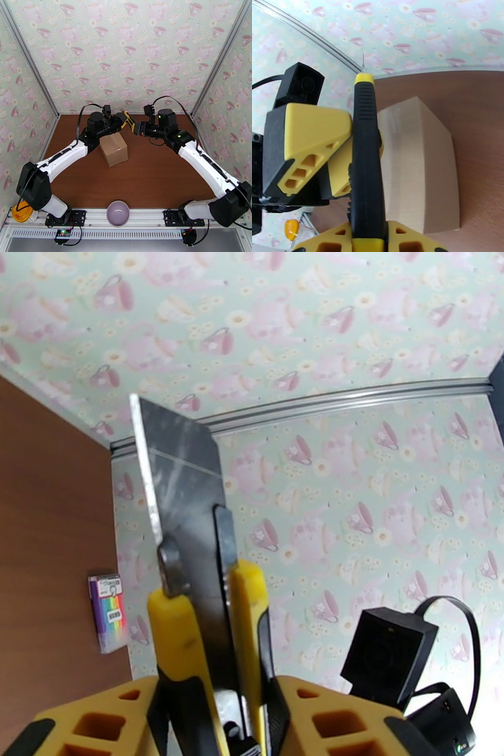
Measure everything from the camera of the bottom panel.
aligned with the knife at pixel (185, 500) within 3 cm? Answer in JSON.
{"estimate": false}

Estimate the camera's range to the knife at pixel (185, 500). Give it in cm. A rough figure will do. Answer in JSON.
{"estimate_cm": 8}

